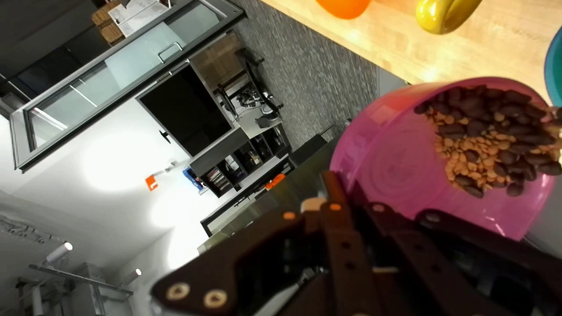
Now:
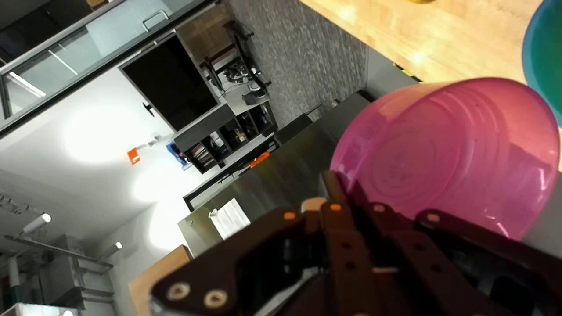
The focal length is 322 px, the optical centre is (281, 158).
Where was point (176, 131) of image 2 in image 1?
[192, 157]
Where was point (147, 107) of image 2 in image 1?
[164, 134]
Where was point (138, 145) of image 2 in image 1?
[155, 172]
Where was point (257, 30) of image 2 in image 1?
[267, 56]
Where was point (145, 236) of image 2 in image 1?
[164, 262]
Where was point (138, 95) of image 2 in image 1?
[155, 123]
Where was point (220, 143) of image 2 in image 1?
[235, 166]
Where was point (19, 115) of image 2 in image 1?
[44, 147]
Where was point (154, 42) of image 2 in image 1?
[169, 72]
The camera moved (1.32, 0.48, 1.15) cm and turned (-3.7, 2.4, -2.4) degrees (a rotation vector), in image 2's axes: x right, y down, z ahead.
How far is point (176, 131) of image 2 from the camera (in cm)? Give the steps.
Same point in image 1: (192, 157)
Lens distortion: small
With the camera's turn undone = (192, 157) rotated by (3.7, -2.4, 2.4) degrees = (178, 132)
Parallax in x = 178 - 176 = 2 px, too small to triangulate
Estimated depth ≈ 490.3 cm
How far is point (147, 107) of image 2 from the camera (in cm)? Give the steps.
Same point in image 1: (164, 134)
Lens distortion: small
With the camera's turn undone = (164, 134) rotated by (3.7, -2.4, 2.4) degrees = (149, 107)
Parallax in x = 149 - 147 = 2 px, too small to triangulate
Estimated depth ≈ 465.6 cm
